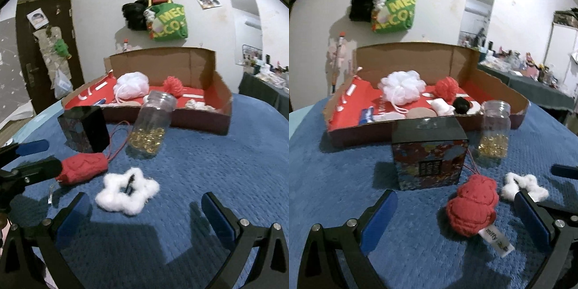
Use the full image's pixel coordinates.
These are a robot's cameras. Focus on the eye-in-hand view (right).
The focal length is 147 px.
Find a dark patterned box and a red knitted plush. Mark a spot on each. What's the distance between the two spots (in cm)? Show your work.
Dark patterned box: pixel (430, 160), depth ~ 13.0 cm
Red knitted plush: pixel (473, 208), depth ~ 11.6 cm
Difference in the image plane ~ 5.4 cm
Depth difference = 13.0 - 11.6 = 1.4 cm
Distance = sqrt(difference in the image plane**2 + depth difference**2) = sqrt(5.4**2 + 1.4**2) = 5.6 cm
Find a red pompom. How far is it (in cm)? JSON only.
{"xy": [447, 87], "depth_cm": 31.4}
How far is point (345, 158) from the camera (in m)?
0.161
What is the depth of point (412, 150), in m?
0.118
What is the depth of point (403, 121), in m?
0.134
